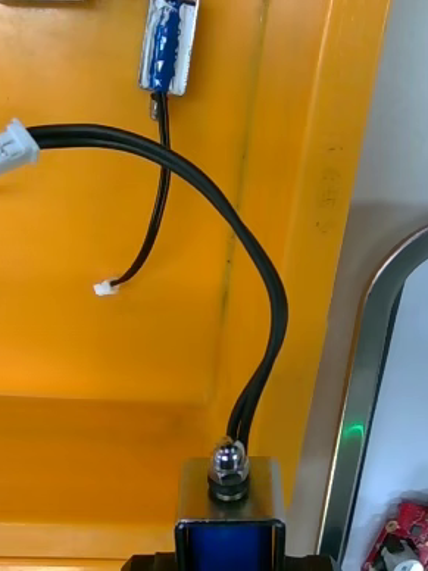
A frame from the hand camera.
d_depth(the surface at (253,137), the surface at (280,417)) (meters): 0.032
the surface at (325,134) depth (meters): 0.145
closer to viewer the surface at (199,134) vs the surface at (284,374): surface at (284,374)
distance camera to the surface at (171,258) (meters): 0.223
